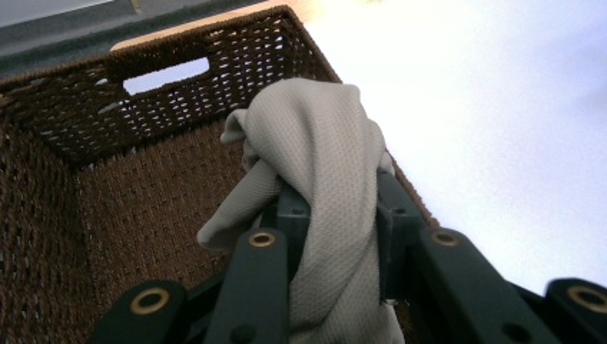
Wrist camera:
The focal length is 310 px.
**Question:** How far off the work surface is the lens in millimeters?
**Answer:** approximately 316 mm

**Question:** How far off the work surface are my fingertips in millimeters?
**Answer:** approximately 211 mm

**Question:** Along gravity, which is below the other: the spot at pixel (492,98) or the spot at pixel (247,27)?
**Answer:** the spot at pixel (492,98)

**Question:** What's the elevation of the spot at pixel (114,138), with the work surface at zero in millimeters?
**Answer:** approximately 31 mm

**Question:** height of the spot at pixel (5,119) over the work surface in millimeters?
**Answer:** approximately 102 mm

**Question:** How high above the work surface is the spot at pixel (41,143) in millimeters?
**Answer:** approximately 63 mm

